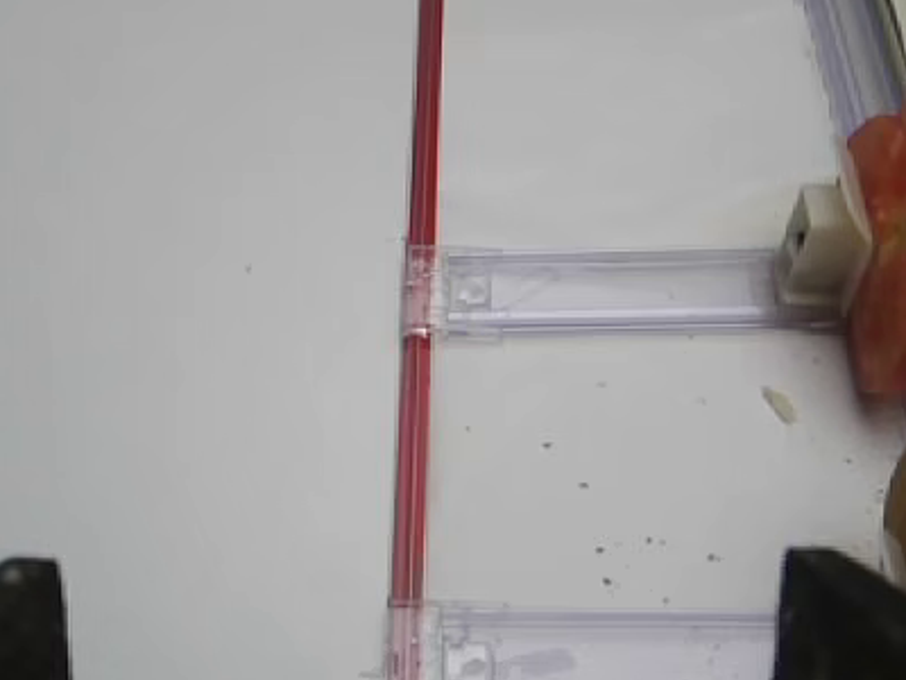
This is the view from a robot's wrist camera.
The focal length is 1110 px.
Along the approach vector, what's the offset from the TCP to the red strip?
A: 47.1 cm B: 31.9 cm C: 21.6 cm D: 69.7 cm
C
